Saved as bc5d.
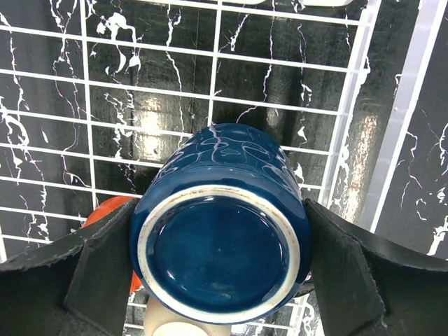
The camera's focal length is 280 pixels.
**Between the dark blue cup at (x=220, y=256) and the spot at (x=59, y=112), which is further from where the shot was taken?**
The spot at (x=59, y=112).

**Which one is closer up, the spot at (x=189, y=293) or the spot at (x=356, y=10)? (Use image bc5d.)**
The spot at (x=189, y=293).

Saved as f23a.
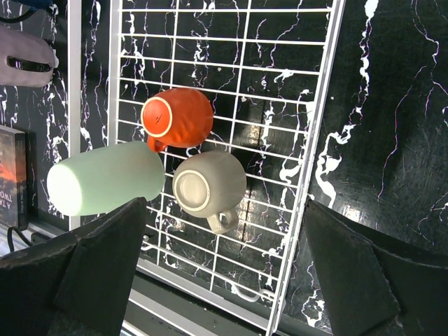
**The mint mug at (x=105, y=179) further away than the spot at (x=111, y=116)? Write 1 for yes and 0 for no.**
0

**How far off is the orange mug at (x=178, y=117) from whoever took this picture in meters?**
Approximately 0.257 m.

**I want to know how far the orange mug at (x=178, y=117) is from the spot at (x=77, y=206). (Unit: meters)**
Approximately 0.126 m.

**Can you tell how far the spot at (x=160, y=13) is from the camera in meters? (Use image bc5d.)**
Approximately 0.204 m.

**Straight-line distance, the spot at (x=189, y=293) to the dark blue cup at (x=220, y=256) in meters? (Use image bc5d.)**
Approximately 0.025 m.

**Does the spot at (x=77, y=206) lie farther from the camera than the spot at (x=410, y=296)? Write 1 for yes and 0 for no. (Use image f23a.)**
1

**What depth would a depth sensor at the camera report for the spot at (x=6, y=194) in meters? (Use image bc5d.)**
Approximately 0.262 m.

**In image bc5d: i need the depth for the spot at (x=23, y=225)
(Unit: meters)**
Approximately 0.272 m.

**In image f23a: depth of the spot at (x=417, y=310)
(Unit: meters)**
Approximately 0.061 m.

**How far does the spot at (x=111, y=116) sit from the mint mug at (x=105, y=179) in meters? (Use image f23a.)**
Approximately 0.116 m.

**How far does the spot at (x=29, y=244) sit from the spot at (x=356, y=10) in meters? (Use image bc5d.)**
Approximately 0.364 m.

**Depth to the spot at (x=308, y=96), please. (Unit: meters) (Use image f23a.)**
Approximately 0.291 m.

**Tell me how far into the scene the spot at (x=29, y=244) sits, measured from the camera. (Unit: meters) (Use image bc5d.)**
Approximately 0.280 m.

